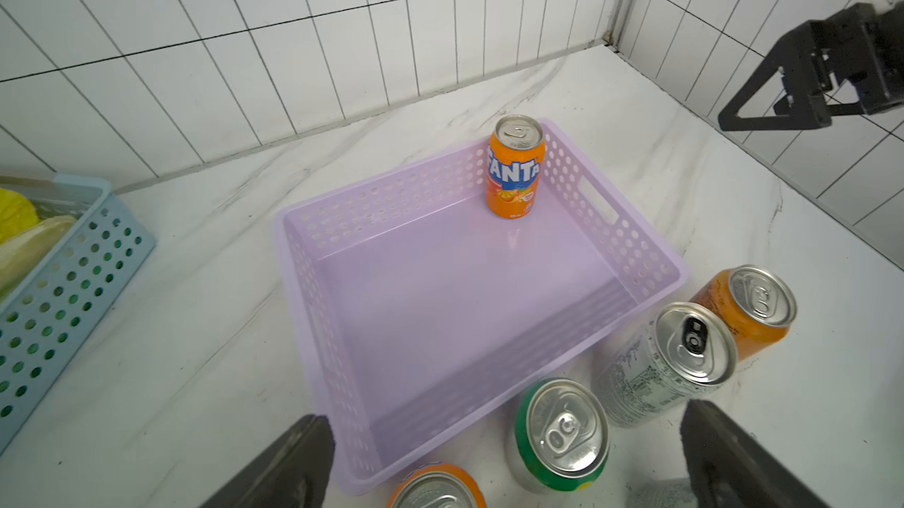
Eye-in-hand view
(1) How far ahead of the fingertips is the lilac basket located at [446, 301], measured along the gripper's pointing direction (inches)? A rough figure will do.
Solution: Approximately 10 in.
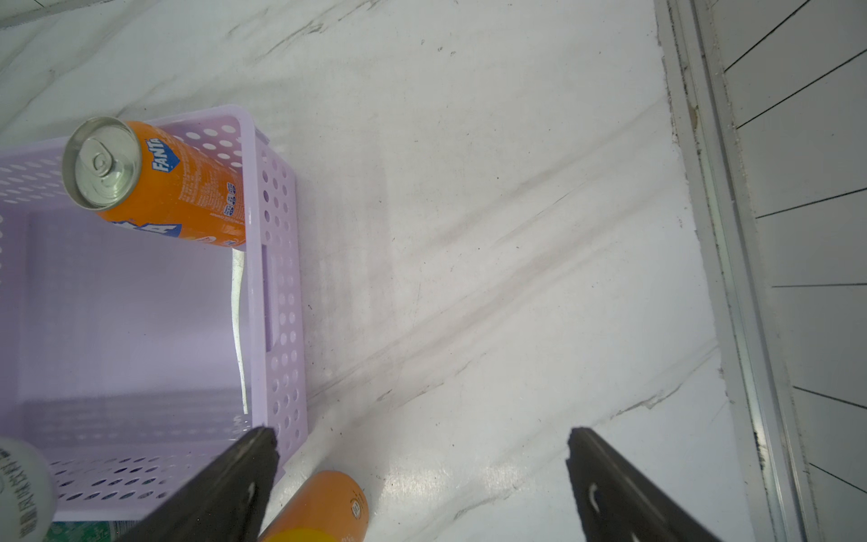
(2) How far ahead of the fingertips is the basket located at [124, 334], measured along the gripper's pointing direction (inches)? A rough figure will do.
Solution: Approximately 7 in.
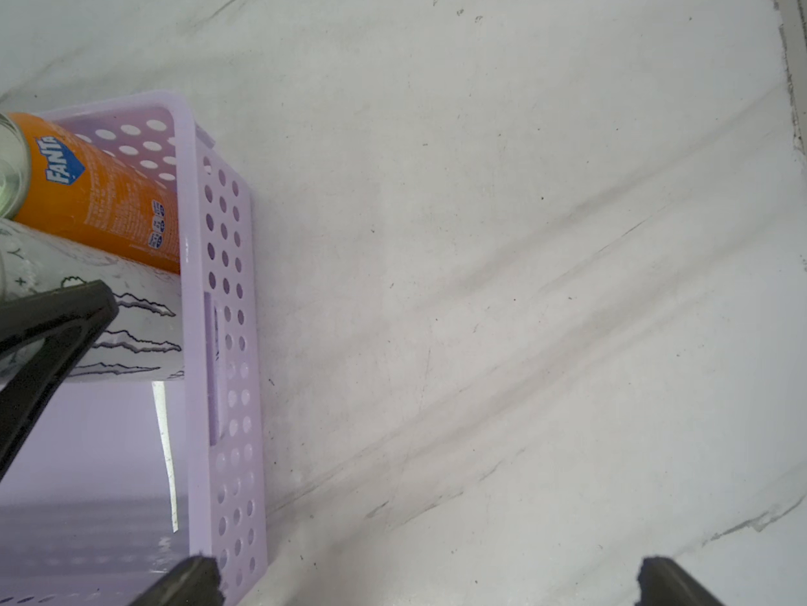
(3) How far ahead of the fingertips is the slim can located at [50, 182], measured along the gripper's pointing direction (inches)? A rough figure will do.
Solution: Approximately 5 in.
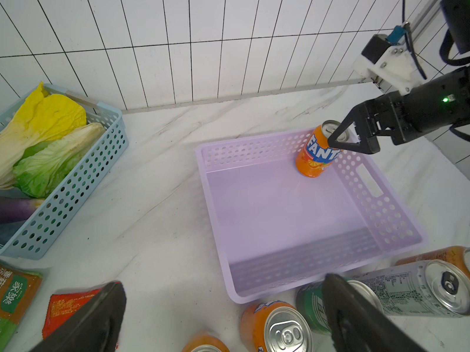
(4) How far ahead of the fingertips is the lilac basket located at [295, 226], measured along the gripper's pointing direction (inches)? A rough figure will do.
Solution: Approximately 10 in.
